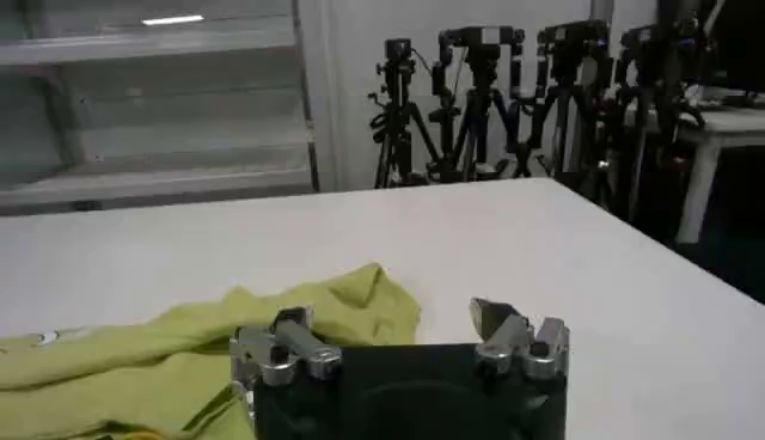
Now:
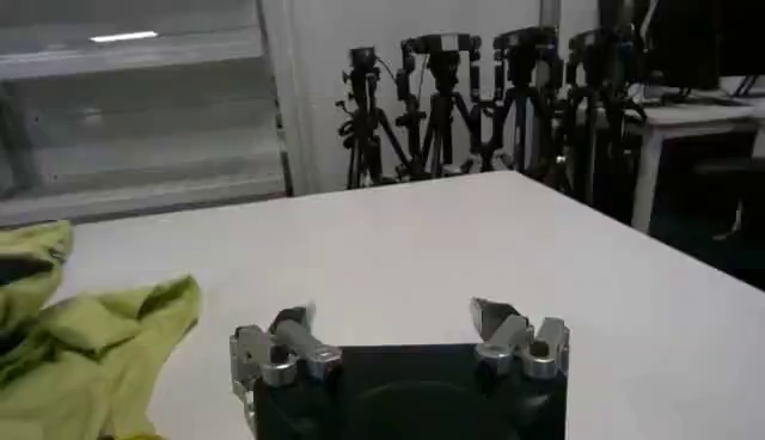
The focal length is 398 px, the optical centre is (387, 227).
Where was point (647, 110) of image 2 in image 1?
[705, 114]
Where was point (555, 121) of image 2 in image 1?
[599, 122]
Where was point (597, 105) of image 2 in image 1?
[648, 107]
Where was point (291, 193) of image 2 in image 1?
[316, 185]
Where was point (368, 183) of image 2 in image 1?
[396, 178]
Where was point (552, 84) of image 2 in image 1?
[600, 83]
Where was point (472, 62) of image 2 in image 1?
[514, 57]
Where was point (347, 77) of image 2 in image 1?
[381, 68]
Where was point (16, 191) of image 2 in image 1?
[60, 170]
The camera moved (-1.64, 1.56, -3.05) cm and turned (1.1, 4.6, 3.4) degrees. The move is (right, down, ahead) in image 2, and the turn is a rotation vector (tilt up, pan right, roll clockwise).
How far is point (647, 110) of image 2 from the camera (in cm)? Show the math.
Match in image 1: (705, 114)
Lens distortion: small
With the camera's turn undone = (705, 114) rotated by (-1.1, -4.6, -3.4) degrees = (648, 112)
Disparity in y = 112 − 110 = 2 px, too small to triangulate
Depth by eye ≈ 139.1 cm
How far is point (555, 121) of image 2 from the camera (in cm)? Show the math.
Match in image 1: (599, 122)
Lens distortion: small
With the camera's turn undone = (599, 122) rotated by (-1.1, -4.6, -3.4) degrees = (553, 123)
Disparity in x = 553 − 555 = -2 px, too small to triangulate
Depth by eye ≈ 128.5 cm
